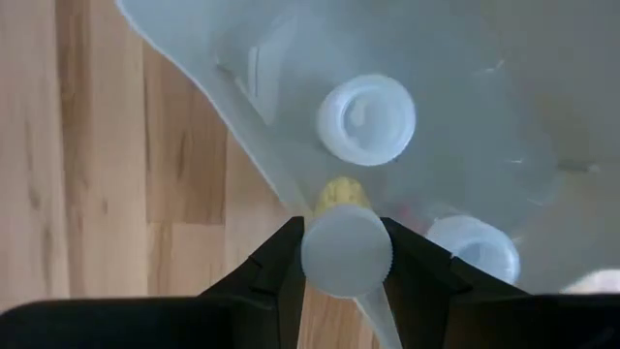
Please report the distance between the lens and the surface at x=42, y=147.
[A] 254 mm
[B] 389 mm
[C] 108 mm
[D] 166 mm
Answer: [D] 166 mm
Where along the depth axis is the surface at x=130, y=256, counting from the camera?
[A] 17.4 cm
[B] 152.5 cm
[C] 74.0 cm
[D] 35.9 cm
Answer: [A] 17.4 cm
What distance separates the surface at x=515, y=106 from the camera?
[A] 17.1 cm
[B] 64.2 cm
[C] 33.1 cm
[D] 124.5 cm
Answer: [A] 17.1 cm
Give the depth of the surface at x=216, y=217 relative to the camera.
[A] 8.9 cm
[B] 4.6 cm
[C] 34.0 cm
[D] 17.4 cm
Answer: [D] 17.4 cm
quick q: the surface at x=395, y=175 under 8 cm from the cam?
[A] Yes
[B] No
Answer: [B] No
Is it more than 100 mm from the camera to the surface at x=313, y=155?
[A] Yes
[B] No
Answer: [A] Yes
